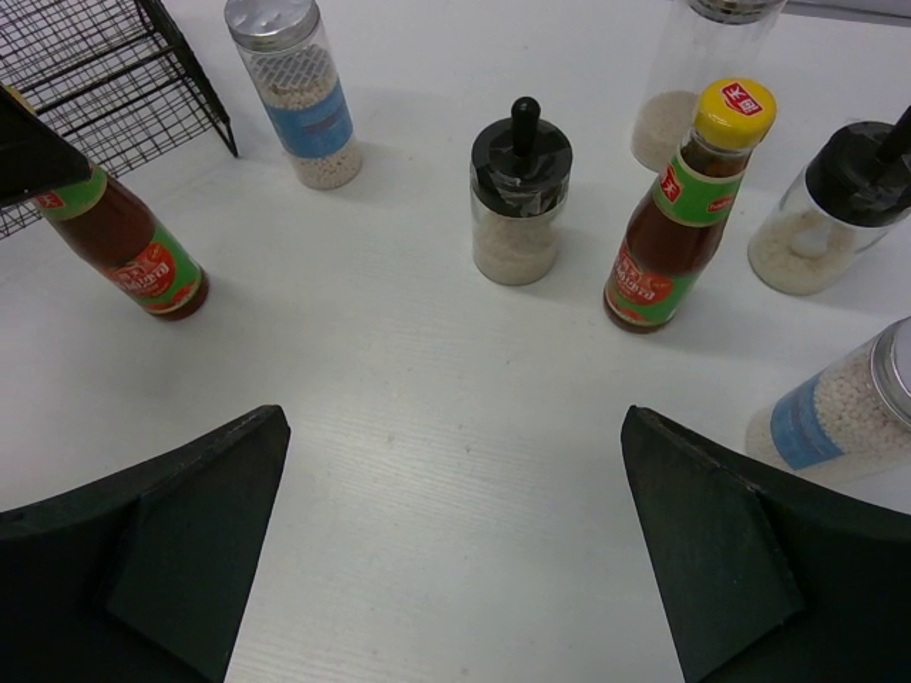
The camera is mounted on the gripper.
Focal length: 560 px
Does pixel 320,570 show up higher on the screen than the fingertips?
No.

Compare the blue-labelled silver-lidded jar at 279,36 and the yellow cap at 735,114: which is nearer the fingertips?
Between the yellow cap at 735,114 and the blue-labelled silver-lidded jar at 279,36, the end-of-arm tool is nearest to the yellow cap.

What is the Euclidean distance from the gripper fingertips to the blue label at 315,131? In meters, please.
The straight-line distance between the gripper tips and the blue label at 315,131 is 0.328 m.

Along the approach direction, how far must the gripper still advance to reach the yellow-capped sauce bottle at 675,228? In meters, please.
Along the gripper's pointing direction, the yellow-capped sauce bottle at 675,228 lies ahead of the fingertips by 0.156 m.

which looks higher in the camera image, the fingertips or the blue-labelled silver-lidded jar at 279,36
The blue-labelled silver-lidded jar at 279,36 is higher in the camera image.

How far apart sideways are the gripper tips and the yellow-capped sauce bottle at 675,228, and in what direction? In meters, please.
The arm's lateral step to align the jaws with the yellow-capped sauce bottle at 675,228 is 0.117 m to the right.

